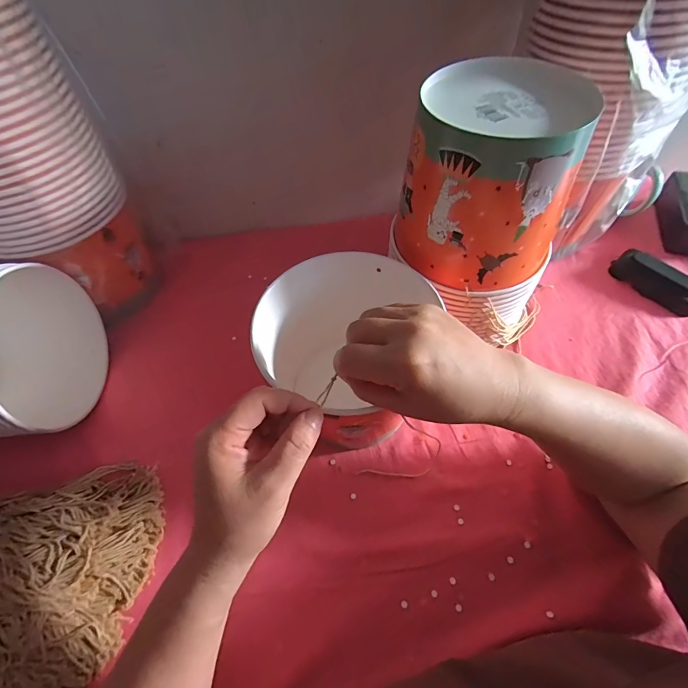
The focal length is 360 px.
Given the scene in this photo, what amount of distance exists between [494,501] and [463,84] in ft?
1.210

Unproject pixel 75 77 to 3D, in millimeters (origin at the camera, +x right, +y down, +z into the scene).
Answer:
(-276, -274, 375)

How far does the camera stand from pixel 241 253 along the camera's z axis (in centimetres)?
52.5

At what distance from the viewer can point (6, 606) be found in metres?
0.286

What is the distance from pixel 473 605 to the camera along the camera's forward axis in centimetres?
30.5

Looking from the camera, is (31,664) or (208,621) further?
(31,664)

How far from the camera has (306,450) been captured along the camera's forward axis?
0.717 feet

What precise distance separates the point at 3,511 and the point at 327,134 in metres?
0.523

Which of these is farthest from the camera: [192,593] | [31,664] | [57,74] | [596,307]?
[596,307]

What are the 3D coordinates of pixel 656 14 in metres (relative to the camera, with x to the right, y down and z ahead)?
(0.246, -0.259, 0.287)

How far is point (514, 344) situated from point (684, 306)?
223 mm

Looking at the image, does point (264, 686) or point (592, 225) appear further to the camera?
point (592, 225)

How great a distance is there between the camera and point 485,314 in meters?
0.361

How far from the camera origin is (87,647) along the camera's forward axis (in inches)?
11.37

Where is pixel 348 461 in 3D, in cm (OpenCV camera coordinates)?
(0.5, 12.0, 37.3)

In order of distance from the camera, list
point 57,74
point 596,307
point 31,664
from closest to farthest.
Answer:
point 31,664
point 57,74
point 596,307

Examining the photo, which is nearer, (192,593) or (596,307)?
(192,593)

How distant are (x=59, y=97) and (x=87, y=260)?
0.502ft

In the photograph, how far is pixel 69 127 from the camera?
33.1cm

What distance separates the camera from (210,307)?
1.677ft

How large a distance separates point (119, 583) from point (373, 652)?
0.221 meters

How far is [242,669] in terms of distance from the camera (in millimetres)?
285

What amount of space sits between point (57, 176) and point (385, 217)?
0.348 metres
